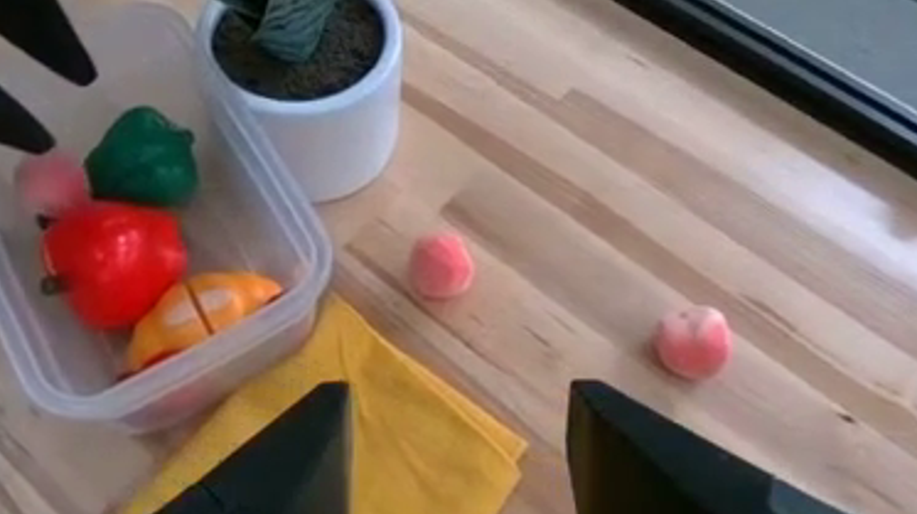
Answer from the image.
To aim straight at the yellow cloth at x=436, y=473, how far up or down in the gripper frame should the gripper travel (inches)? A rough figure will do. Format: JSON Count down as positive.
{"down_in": 6}
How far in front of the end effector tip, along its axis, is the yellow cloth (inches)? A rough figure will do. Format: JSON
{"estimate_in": 8}
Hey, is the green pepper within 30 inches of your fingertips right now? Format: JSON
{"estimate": true}
